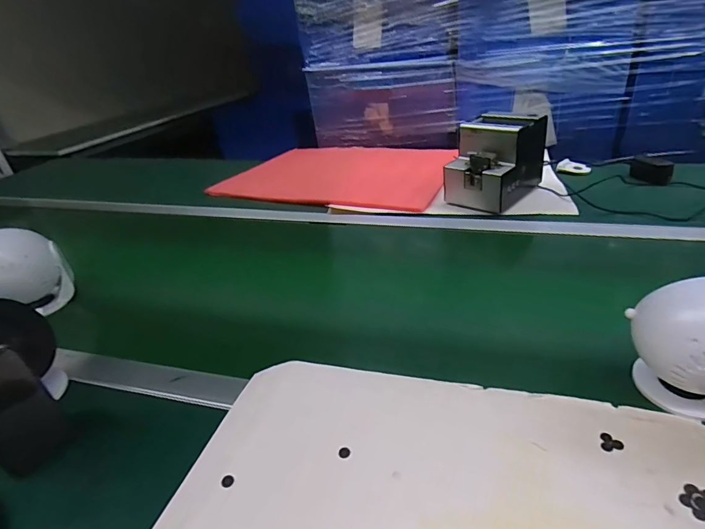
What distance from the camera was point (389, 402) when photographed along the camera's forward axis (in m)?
0.41

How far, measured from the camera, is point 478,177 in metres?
0.77

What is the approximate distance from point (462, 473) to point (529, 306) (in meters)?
0.98

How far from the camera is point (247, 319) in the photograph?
0.92 metres

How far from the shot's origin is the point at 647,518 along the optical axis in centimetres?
29.8

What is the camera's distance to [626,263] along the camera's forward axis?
107.9 centimetres

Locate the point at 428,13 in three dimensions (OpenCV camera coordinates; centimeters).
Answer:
(18.7, -61.1, 100.8)

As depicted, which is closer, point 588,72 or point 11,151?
point 588,72

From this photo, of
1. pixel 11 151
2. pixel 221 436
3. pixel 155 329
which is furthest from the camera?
pixel 11 151

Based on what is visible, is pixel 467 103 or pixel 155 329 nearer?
pixel 155 329

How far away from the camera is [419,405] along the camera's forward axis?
40.7 centimetres

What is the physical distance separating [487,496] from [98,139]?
7.497 feet

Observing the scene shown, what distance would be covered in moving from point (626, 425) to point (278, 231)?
0.78 meters

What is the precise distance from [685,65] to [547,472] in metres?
1.01

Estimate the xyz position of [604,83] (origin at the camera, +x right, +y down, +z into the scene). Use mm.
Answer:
(597, -430, 953)

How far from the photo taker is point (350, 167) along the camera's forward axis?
1078 mm

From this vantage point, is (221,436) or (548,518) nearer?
(548,518)

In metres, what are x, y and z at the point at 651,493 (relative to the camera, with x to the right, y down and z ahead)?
(0.235, 0.180, 0.312)

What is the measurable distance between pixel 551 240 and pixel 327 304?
2.196ft

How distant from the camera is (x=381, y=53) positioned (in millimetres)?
1084

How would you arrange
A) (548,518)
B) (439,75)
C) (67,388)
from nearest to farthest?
1. (548,518)
2. (67,388)
3. (439,75)

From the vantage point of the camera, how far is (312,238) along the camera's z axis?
3.536 ft

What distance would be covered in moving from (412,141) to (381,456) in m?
0.97
